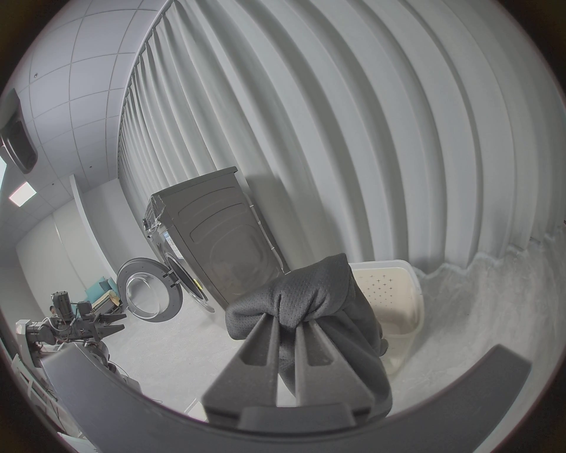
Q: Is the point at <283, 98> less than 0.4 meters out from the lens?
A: no
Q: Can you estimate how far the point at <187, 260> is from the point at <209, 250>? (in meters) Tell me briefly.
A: That's roughly 0.093 meters.
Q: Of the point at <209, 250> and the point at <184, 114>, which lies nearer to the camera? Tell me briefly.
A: The point at <209, 250>, it seems.
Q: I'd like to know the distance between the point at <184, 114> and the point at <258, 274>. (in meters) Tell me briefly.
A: That's roughly 1.246 meters.
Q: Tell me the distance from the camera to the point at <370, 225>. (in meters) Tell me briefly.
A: It's roughly 0.717 meters from the lens.
